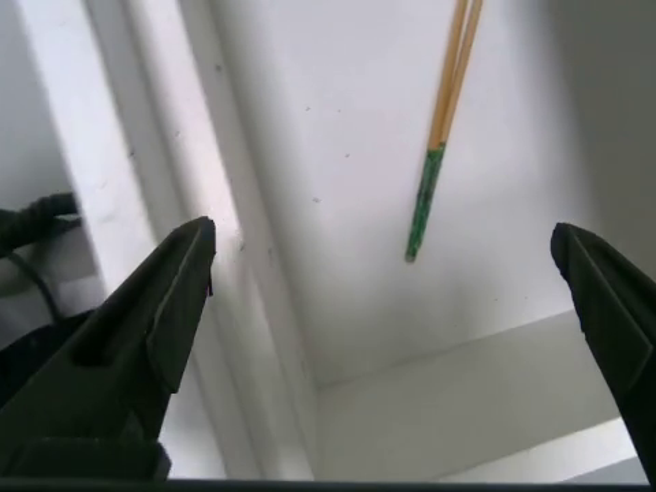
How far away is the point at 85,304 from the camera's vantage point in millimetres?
439

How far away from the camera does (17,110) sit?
0.634 metres

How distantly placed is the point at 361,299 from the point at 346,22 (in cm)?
18.4

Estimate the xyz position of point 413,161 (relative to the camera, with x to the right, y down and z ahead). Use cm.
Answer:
(5.8, -5.6, 29.6)

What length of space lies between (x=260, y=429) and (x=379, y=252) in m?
0.156

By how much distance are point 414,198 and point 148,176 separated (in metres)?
0.191

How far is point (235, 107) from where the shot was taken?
0.288 metres

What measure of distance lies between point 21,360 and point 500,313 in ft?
1.482

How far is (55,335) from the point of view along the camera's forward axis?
44.3 cm

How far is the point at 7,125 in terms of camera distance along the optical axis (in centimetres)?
63.5

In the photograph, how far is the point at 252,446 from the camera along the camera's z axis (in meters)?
0.163

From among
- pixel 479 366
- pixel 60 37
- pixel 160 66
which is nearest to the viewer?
pixel 60 37

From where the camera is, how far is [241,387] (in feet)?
0.548

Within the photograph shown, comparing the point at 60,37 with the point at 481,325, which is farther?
the point at 481,325

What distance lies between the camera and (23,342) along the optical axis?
1.462 ft

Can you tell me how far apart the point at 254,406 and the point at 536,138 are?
0.832 feet

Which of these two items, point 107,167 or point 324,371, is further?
point 324,371

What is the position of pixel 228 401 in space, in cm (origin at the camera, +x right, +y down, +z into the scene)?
(-3.4, 5.4, 15.5)

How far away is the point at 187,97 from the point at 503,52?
0.226 meters

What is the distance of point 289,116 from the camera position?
295mm

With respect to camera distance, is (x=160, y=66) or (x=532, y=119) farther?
(x=532, y=119)

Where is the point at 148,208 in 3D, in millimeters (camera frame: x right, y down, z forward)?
(-54, -11, 139)

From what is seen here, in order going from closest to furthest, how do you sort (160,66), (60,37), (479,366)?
(60,37) → (160,66) → (479,366)
